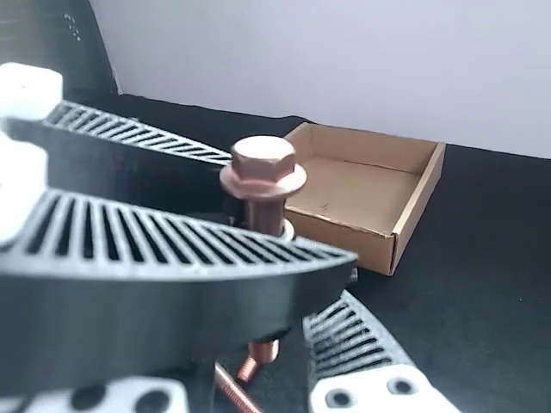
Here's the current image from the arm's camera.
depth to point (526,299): 25.8 centimetres.
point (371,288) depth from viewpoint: 27.6 centimetres.
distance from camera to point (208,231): 7.8 centimetres.
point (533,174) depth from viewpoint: 38.2 centimetres.
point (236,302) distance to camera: 6.6 centimetres.
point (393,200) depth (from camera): 35.9 centimetres.
